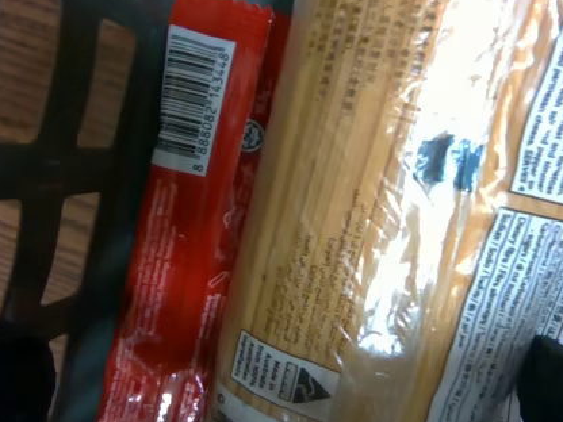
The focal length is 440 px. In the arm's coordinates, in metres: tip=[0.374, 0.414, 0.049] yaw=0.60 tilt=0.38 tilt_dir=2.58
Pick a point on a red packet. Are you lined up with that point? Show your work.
Red packet: at (182, 231)
Where the gripper would land: (272, 361)
Error right in the image ≈ -0.026 m
Error up in the image ≈ 0.025 m
Image right, in the arm's axes = (cos(yaw), sin(yaw)) = (cos(0.60), sin(0.60)) = (0.825, 0.565)
Image up, in the arm's axes = (-sin(yaw), cos(yaw)) = (-0.565, 0.825)
Move = error right × image right + error up × image up = -0.026 × (0.825, 0.565) + 0.025 × (-0.565, 0.825) = (-0.036, 0.006) m
Target = tip + move = (0.374, 0.414) + (-0.036, 0.006) = (0.338, 0.420) m
Distance to move = √((-0.036)² + 0.006²) = 0.036 m
Lined up (within 0.02 m)? 0.036 ≥ 0.02, so no
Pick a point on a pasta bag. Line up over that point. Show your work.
Pasta bag: at (385, 204)
Where the gripper would land: (272, 361)
Error right in the image ≈ 0.021 m
Error up in the image ≈ 0.036 m
Image right, in the arm's axes = (cos(yaw), sin(yaw)) = (cos(0.60), sin(0.60)) = (0.825, 0.565)
Image up, in the arm's axes = (-sin(yaw), cos(yaw)) = (-0.565, 0.825)
Move = error right × image right + error up × image up = 0.021 × (0.825, 0.565) + 0.036 × (-0.565, 0.825) = (-0.003, 0.042) m
Target = tip + move = (0.374, 0.414) + (-0.003, 0.042) = (0.371, 0.456) m
Distance to move = √((-0.003)² + 0.042²) = 0.042 m
Lined up already (within 0.02 m)? 0.042 ≥ 0.02, so no
